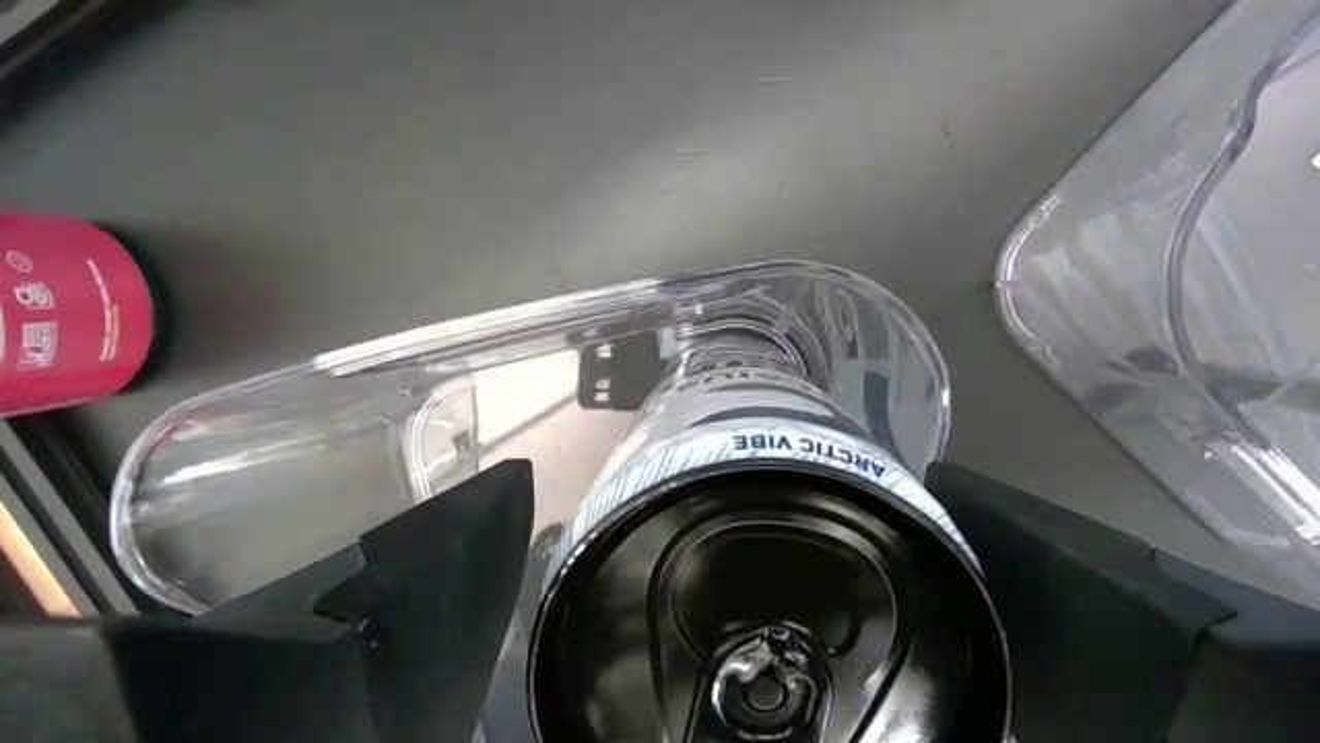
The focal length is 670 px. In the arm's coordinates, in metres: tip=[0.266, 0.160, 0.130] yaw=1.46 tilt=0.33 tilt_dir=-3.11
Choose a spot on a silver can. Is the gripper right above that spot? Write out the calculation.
Silver can: pixel (774, 599)
Spot straight below the gripper: (727, 495)
Gap right in the picture ≈ 0.004 m
Gap up in the picture ≈ -0.005 m
Picture right, in the arm's axes = (cos(yaw), sin(yaw)) = (cos(1.46), sin(1.46)) = (0.111, 0.994)
Picture up, in the arm's axes = (-sin(yaw), cos(yaw)) = (-0.994, 0.111)
Move = gap right × picture right + gap up × picture up = 0.004 × (0.111, 0.994) + (-0.005) × (-0.994, 0.111) = (0.005, 0.003) m
Target = tip + move = (0.266, 0.160) + (0.005, 0.003) = (0.271, 0.163) m
Length of the move = √(0.005² + 0.003²) = 0.006 m
Lined up (within 0.02 m)? 0.006 < 0.02, so yes
